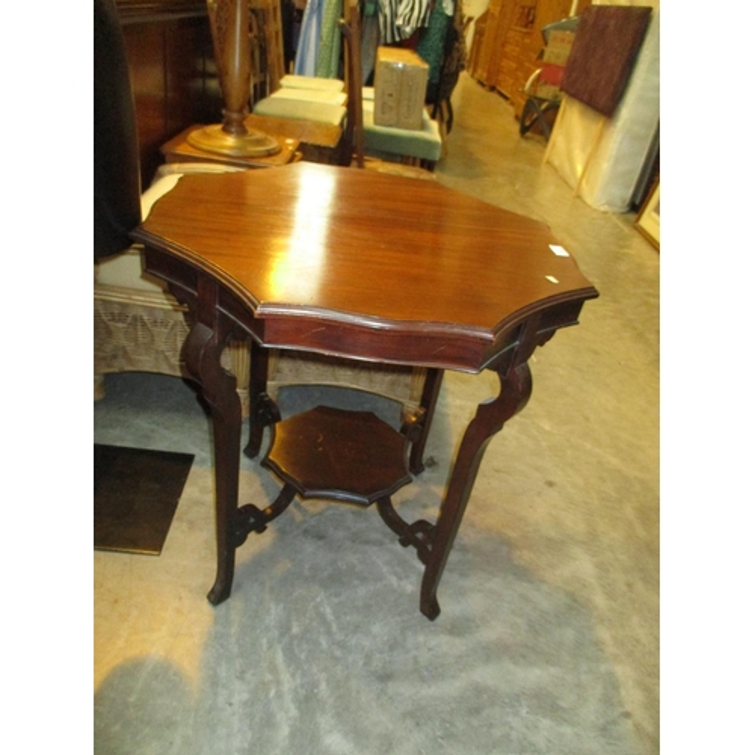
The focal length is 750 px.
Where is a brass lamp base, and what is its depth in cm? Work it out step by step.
Position in the image: (233, 142)
Endpoints: (187, 136), (280, 148)
Span in pixels = √((280 - 187)² + (148 - 136)²) = 94 px
Physical span ≈ 23.4 cm
Distance from the camera = focal length × physical span / span in pixels = 750 × 23.4 / 94 = 186.7 cm
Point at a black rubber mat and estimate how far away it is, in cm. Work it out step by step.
Position in the image: (136, 497)
Endpoints: (118, 550), (151, 450)
Span in pixels = √((151 - 118)² + (550 - 450)²) = 105 px
Physical span ≈ 23.9 cm
Distance from the camera = focal length × physical span / span in pixels = 750 × 23.9 / 105 = 170.7 cm
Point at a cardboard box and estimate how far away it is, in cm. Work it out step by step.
Position in the image: (399, 88)
Endpoints: (397, 47), (400, 127)
Span in pixels = √((400 - 397)² + (127 - 47)²) = 80 px
Physical span ≈ 32.7 cm
Distance from the camera = focal length × physical span / span in pixels = 750 × 32.7 / 80 = 306.6 cm
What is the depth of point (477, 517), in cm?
181.9
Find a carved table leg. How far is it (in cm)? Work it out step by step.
Position in the image: (222, 425)
Endpoints: (207, 280), (228, 594)
Span in pixels = √((228 - 207)² + (594 - 280)²) = 315 px
Physical span ≈ 54.7 cm
Distance from the camera = focal length × physical span / span in pixels = 750 × 54.7 / 315 = 130.2 cm
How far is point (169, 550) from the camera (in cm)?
160.6
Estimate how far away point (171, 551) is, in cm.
160.3
